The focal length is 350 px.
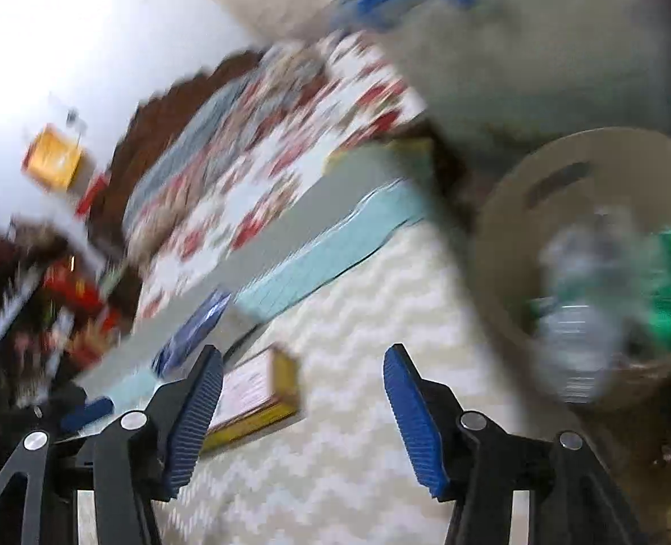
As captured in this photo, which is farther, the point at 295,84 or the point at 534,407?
the point at 295,84

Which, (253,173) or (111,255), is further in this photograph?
(111,255)

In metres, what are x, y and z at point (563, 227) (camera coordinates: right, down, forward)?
(0.221, -0.042, 0.285)

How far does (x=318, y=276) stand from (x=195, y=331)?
0.137 metres

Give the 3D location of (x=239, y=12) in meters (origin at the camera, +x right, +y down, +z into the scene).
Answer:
(-0.606, -1.781, 1.844)

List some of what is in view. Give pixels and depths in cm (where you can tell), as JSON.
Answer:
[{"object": "clear plastic bottle", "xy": [581, 314]}, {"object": "beige bin", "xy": [519, 223], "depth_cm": 27.9}]

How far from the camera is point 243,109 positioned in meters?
1.637

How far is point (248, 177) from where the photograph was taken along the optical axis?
113.0cm

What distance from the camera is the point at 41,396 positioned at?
114.1cm

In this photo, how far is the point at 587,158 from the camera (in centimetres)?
24.4

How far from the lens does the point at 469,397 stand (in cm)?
17.1

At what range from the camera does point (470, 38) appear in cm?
28.7

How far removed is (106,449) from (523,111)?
0.439 meters

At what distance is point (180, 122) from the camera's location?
6.746 ft

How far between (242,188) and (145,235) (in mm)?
618

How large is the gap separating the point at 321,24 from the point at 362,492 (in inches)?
74.38

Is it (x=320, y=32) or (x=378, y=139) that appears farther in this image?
(x=320, y=32)

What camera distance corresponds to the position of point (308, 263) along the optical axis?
38.3 centimetres
